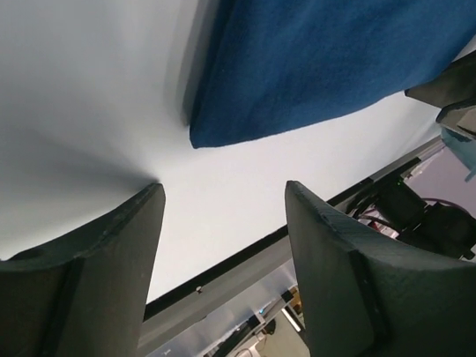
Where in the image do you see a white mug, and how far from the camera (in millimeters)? I can't see the white mug here.
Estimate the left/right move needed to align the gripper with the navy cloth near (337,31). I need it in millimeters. Looks like 47 mm to the right.
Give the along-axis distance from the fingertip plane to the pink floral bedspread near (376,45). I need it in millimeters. I'd need a view that shows the pink floral bedspread, and this one doesn't.
